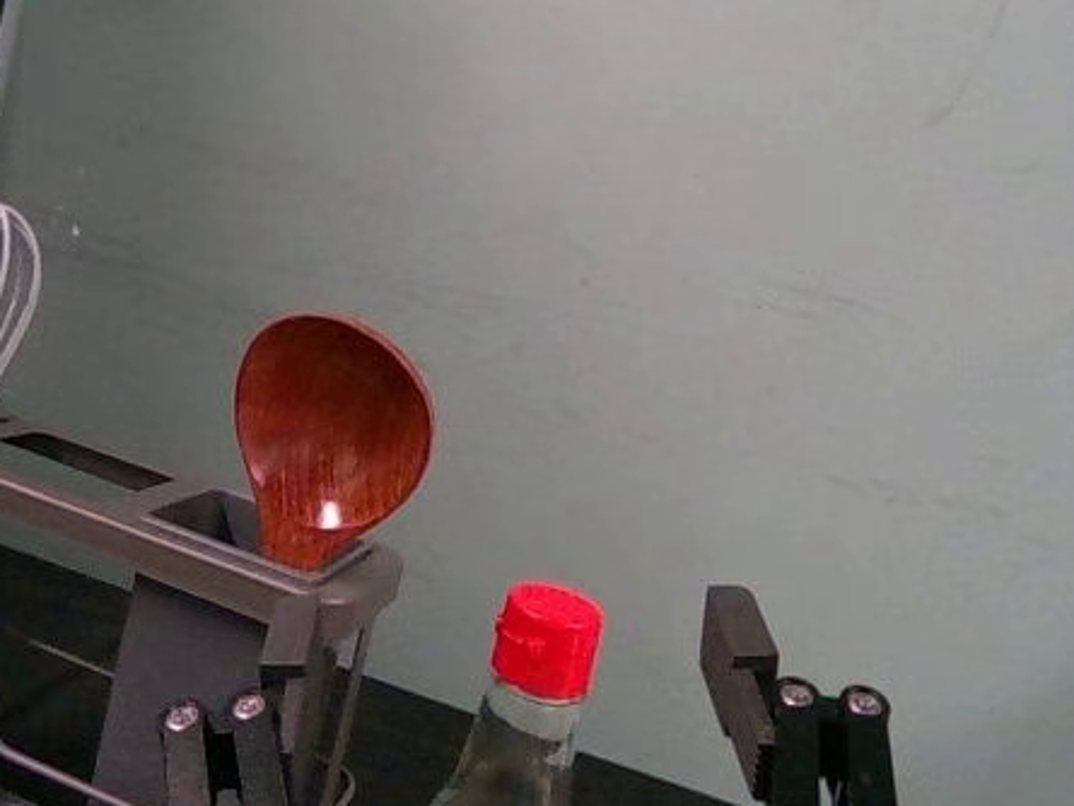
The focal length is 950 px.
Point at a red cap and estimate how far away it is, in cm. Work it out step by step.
Location: (549, 626)
Edges: (534, 696), (557, 588)
Apparent size = sqrt((557 - 534)**2 + (696 - 588)**2) = 110 px
Physical size ~ 3.0 cm
Depth = focal length * physical size / apparent size = 950 * 3.0 / 110 = 25.9 cm
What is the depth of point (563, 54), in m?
0.833
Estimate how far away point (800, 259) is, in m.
0.790
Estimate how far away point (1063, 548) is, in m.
0.746
